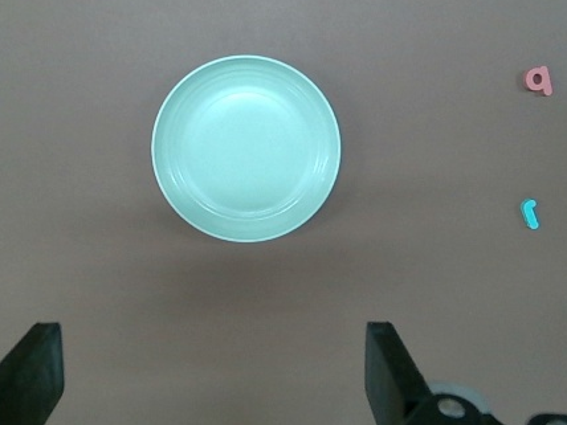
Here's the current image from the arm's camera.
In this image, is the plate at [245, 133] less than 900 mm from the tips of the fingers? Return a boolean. true
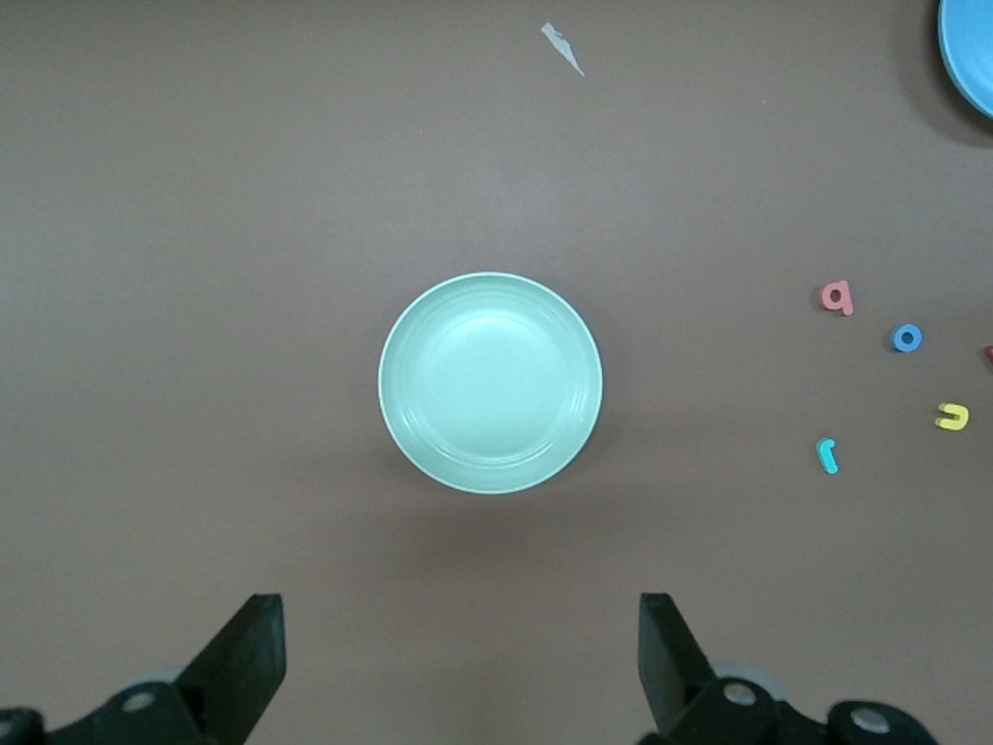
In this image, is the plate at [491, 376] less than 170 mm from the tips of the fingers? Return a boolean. false
